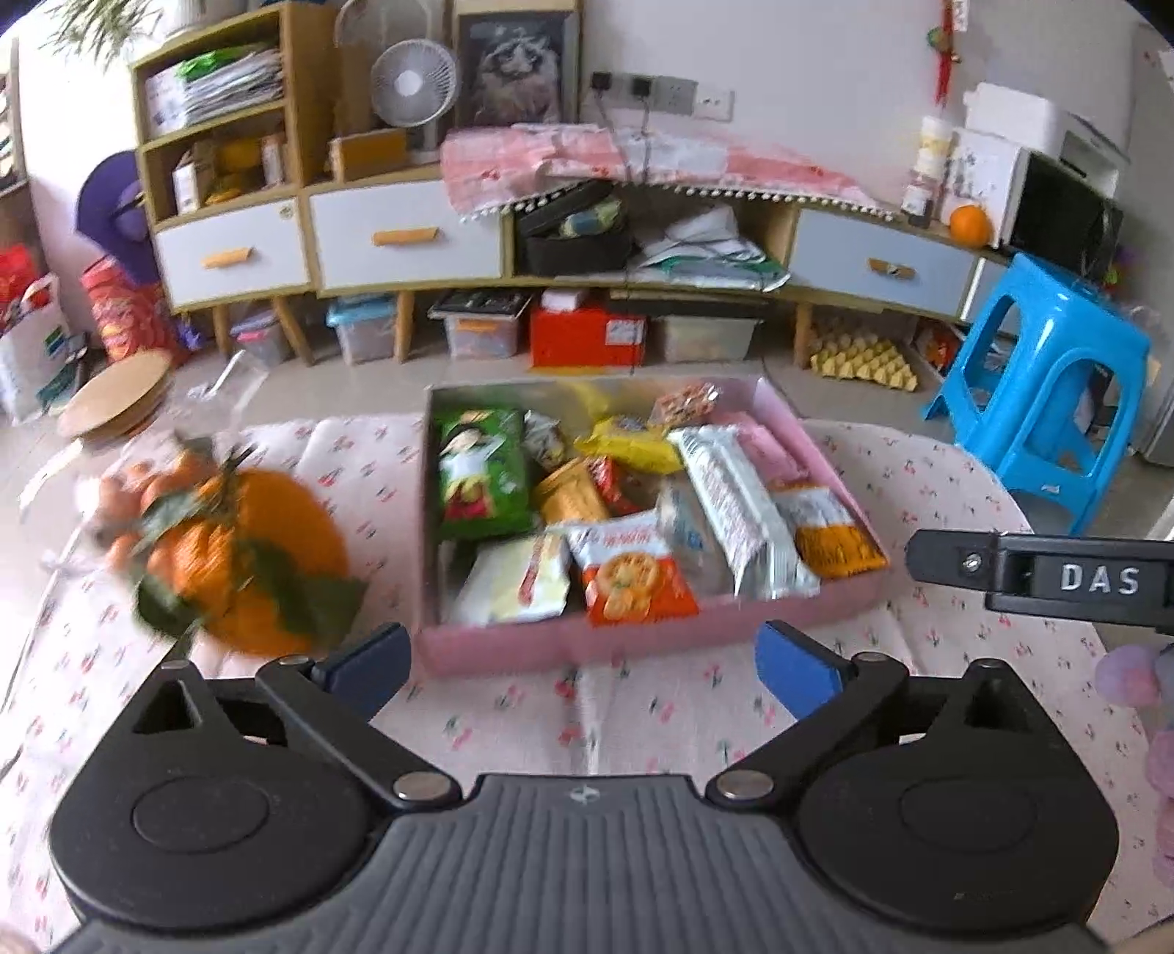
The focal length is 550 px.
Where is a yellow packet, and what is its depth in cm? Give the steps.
Location: (636, 440)
Edge pixels: (592, 431), (679, 457)
Apparent size = sqrt((679 - 592)^2 + (457 - 431)^2) = 91 px
Real size: about 5.6 cm
Distance from the camera = focal length * real size / apparent size = 550 * 5.6 / 91 = 33.8 cm
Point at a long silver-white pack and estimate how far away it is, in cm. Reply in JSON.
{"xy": [740, 514], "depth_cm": 26.2}
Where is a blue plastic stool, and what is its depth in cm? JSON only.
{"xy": [1043, 397], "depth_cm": 66.2}
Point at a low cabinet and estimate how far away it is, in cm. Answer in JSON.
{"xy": [409, 243], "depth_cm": 89.1}
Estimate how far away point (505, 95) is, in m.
0.906
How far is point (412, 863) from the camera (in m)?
0.046
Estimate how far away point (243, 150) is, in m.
0.816
